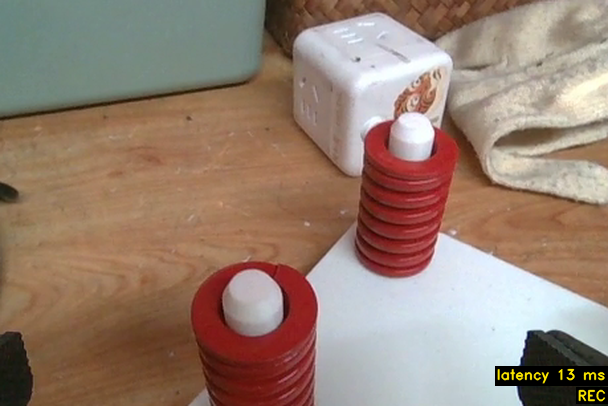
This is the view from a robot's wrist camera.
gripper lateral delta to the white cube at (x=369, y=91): 4.1 cm right.
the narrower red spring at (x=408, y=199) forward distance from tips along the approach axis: 7.4 cm.
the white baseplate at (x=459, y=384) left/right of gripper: Right.
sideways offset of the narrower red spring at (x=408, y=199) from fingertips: 4.3 cm right.
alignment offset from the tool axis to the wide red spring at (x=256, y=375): 0.4 cm left / 1.8 cm down.
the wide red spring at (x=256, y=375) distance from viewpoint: 11.5 cm.
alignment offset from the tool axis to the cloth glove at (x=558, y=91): 12.6 cm right / 0.7 cm up.
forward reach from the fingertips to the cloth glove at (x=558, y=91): 15.2 cm.
